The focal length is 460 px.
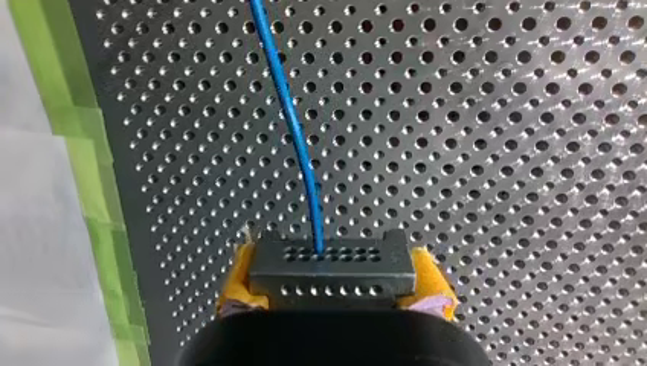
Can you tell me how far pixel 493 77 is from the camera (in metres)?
0.304

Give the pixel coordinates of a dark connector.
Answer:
[333,267]

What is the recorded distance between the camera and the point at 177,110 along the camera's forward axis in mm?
356

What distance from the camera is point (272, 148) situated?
359 millimetres

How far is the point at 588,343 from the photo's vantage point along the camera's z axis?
15.34 inches

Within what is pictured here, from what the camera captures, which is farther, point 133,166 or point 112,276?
point 112,276

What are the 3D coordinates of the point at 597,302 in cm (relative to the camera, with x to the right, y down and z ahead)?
(21.8, 8.6, 37.0)

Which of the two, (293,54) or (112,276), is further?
(112,276)

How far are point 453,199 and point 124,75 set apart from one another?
0.268 meters

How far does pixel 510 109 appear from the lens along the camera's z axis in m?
0.312

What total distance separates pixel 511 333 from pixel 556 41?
24.4cm

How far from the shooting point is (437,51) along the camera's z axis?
11.91 inches

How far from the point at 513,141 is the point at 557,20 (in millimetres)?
82

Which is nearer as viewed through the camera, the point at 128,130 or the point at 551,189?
the point at 551,189

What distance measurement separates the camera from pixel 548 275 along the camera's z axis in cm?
36.7

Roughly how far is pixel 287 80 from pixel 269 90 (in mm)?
17

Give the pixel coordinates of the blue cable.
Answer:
(292,115)

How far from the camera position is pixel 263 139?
36.0 cm

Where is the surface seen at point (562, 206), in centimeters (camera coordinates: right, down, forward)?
(17.3, 0.8, 33.8)
